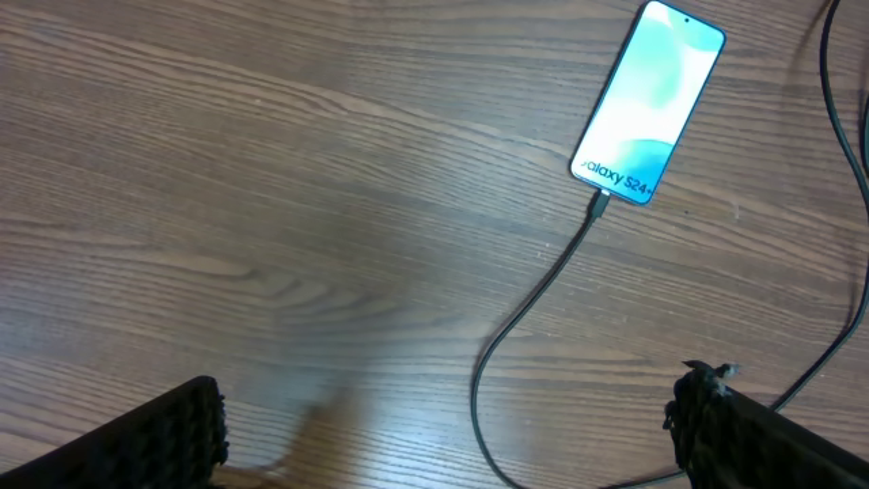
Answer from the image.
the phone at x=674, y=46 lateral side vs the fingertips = right
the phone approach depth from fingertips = 12.8 inches
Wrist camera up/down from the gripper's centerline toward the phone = up
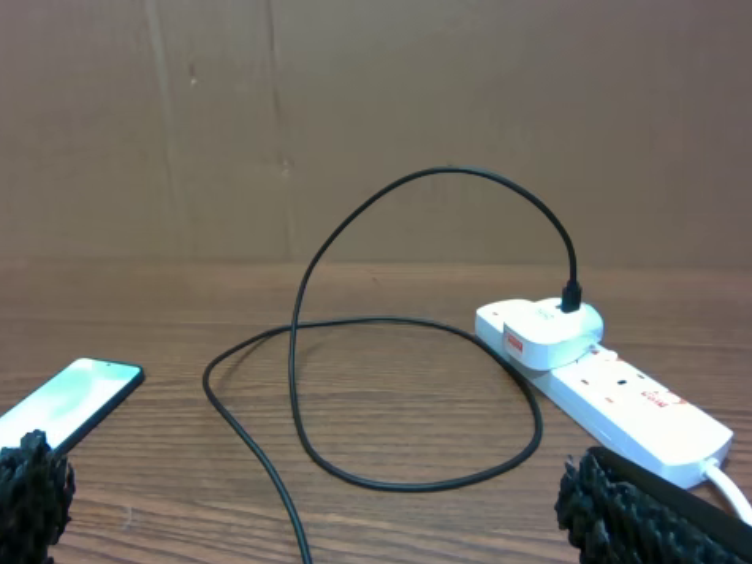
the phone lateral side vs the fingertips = left
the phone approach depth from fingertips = 9.9 inches
